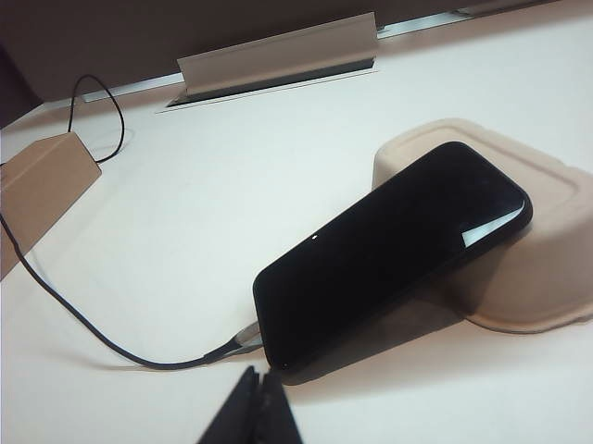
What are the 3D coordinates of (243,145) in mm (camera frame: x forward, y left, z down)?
(529, 74, -94)

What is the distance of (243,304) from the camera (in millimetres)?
301

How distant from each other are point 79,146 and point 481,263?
0.513 m

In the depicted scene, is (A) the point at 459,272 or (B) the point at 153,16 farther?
(B) the point at 153,16

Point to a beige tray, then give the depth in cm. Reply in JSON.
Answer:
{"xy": [528, 259], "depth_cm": 21.2}

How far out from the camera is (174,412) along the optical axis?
0.246 m

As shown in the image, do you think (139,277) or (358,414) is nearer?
(358,414)

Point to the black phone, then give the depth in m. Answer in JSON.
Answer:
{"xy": [398, 246], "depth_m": 0.232}

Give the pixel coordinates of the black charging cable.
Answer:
(165,366)

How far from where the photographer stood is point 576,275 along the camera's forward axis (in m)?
0.216

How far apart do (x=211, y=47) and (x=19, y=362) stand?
651 millimetres

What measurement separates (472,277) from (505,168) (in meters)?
0.077

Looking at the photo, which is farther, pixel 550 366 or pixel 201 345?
pixel 201 345

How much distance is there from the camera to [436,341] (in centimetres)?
23.5

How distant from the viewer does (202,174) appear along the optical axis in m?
0.494

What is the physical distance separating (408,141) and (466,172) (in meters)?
0.090

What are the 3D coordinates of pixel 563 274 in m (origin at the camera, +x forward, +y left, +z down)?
(0.215, -0.133, 0.027)

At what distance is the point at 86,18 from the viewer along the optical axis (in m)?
0.818

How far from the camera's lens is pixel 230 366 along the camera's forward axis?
26.0 cm

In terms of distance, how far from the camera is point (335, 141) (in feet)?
1.527
